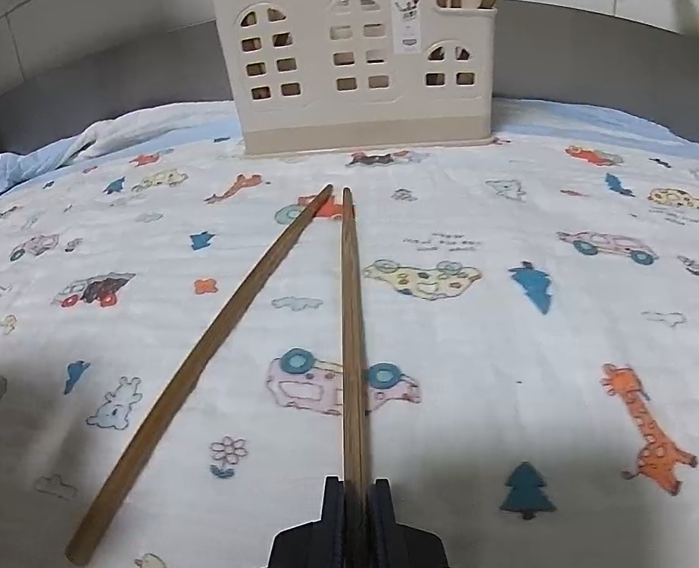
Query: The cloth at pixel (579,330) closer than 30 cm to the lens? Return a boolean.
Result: True
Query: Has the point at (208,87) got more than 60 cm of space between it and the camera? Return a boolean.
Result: False
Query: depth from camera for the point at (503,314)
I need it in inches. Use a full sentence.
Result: The point at (503,314) lies at roughly 7.2 in from the camera.
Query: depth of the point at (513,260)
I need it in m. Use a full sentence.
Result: Looking through the camera, the point at (513,260) is about 0.211 m away.
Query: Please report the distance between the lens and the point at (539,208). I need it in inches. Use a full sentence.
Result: From the viewpoint of this photo, the point at (539,208) is 9.9 in away.
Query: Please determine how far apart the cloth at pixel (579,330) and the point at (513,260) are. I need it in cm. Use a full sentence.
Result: distance from the cloth at pixel (579,330) to the point at (513,260) is roughly 5.2 cm
